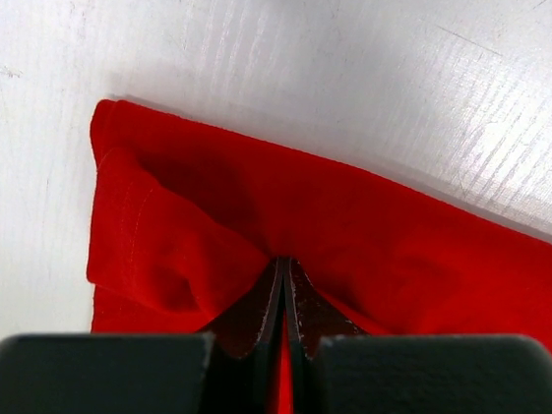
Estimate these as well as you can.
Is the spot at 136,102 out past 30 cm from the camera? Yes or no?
No
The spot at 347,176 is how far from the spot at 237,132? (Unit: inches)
1.7 in
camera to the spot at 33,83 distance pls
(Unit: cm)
15.1 cm
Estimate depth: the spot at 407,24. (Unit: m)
0.120 m
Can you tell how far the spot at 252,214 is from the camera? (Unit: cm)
14.8 cm
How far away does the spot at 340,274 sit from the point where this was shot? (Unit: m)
0.149 m
